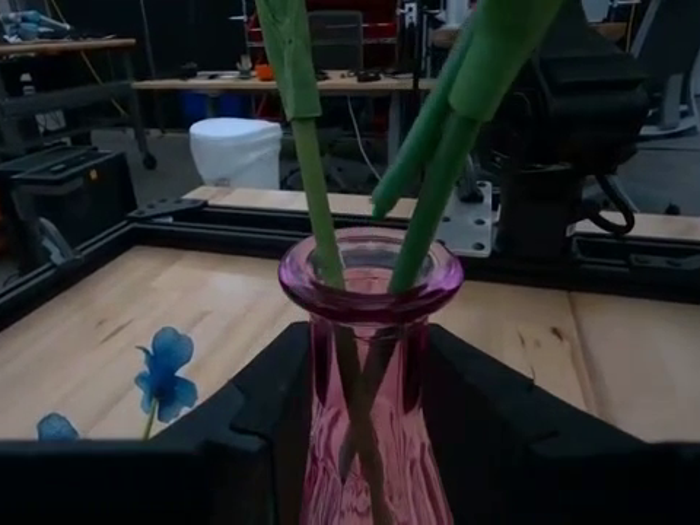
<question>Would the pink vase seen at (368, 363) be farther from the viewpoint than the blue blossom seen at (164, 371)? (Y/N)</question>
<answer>N.</answer>
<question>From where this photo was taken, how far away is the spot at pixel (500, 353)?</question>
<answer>29.2 cm.</answer>
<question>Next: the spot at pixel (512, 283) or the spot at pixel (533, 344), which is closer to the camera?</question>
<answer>The spot at pixel (533, 344).</answer>
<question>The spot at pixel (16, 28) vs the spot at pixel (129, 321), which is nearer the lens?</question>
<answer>The spot at pixel (129, 321).</answer>
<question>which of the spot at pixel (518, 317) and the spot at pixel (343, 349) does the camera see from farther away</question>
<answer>The spot at pixel (518, 317).</answer>
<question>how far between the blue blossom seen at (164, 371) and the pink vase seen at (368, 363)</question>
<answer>10.9 cm.</answer>
